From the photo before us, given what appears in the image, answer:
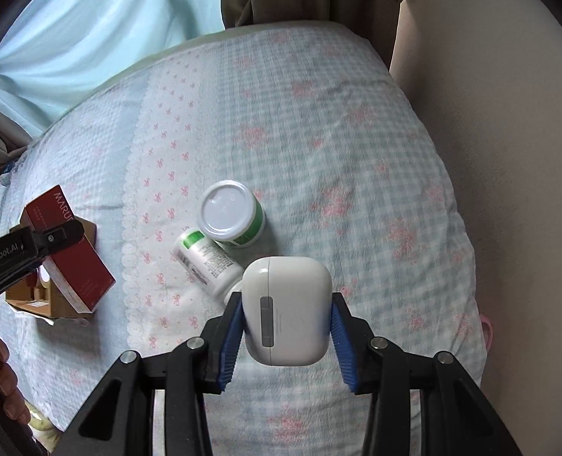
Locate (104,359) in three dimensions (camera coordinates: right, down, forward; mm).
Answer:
(-296, 212, 252)

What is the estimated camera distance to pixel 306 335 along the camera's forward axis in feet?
0.316

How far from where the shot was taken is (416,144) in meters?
0.300

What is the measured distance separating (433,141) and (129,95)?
2.488 ft

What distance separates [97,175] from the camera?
345 mm

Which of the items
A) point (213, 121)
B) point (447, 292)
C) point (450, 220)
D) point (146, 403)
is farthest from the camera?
point (213, 121)

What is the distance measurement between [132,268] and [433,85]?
72.8 centimetres

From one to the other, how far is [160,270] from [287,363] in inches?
9.97

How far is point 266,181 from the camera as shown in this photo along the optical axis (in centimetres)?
29.7

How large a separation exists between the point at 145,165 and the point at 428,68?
25.96 inches

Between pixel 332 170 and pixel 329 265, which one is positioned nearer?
pixel 329 265

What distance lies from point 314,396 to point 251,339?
0.187m

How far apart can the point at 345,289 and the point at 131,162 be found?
1.305 ft

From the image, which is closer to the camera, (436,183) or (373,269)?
(373,269)

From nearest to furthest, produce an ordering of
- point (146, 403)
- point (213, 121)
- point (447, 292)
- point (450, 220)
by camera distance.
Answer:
1. point (146, 403)
2. point (447, 292)
3. point (450, 220)
4. point (213, 121)

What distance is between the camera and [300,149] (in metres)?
0.304

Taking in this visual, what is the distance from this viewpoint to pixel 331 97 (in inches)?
12.86

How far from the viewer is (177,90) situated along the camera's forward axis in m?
0.375

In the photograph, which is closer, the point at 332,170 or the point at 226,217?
the point at 226,217

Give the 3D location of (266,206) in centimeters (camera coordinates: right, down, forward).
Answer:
(-1.8, -2.7, 28.8)

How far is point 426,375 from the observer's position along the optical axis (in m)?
0.054

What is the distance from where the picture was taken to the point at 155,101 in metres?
0.376

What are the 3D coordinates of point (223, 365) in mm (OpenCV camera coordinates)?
(-19, 46, 66)
